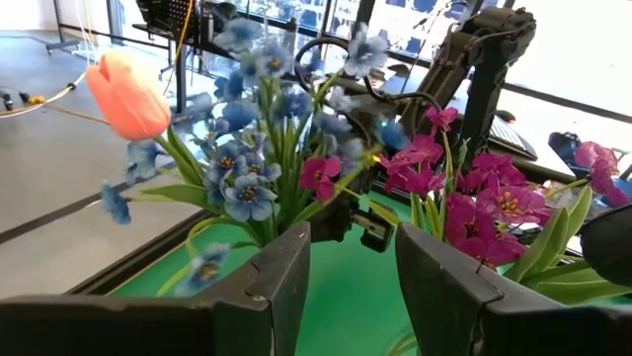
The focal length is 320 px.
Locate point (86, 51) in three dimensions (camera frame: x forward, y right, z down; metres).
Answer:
(4.052, -2.980, -1.651)

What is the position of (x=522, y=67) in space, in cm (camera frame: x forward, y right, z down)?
(304.3, 195.6, -108.7)

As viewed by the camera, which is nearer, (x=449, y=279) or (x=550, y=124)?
(x=449, y=279)

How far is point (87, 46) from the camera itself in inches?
159.86

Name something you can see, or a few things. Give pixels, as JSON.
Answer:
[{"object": "blooms", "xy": [248, 188]}]

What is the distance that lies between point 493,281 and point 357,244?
516 mm

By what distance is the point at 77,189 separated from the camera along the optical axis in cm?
188.9

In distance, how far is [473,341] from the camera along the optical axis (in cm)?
5.8

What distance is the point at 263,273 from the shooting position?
6.8 centimetres

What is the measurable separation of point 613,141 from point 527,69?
3.350ft

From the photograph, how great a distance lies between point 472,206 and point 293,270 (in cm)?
15.0

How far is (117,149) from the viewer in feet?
7.768

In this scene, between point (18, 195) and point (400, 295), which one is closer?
point (400, 295)

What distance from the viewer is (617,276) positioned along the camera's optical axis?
137mm

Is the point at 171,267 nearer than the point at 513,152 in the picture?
Yes

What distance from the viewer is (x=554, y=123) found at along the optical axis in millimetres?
3088

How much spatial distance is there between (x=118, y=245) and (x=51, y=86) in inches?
96.97

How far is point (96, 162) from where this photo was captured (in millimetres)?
2173
